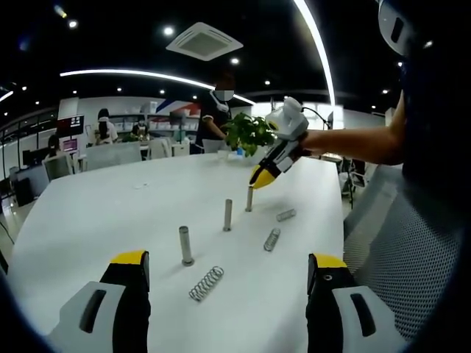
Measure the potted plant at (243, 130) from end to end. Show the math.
Actual size ≈ 25.7 cm
Endpoints: (230, 120), (264, 146)
Apparent size = √((264 - 230)² + (146 - 120)²) = 43 px
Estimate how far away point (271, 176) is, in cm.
31.0
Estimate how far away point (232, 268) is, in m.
0.186
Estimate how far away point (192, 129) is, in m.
4.872
